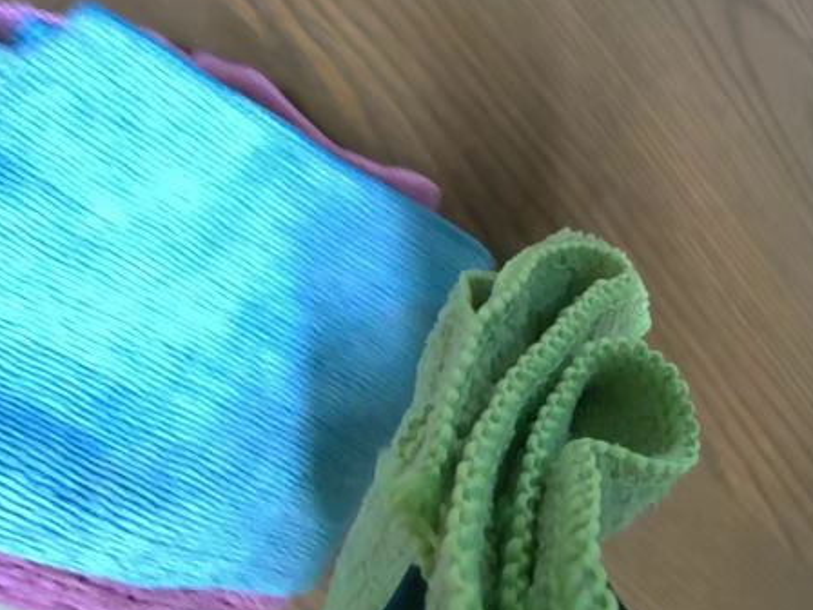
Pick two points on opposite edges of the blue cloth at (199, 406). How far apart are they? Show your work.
True size: about 13.5 cm
Opposite edges: (199, 71), (199, 587)
Size in pixels = 587 - 71 = 516 px
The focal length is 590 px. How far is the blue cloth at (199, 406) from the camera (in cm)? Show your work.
Depth = focal length * true size / size in pixels = 590 * 13.5 / 516 = 15.4 cm
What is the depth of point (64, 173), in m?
0.144
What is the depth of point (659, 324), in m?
0.329
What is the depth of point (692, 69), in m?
0.352
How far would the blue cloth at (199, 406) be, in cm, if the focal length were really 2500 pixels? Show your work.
Depth = focal length * true size / size in pixels = 2500 * 13.5 / 516 = 65.4 cm
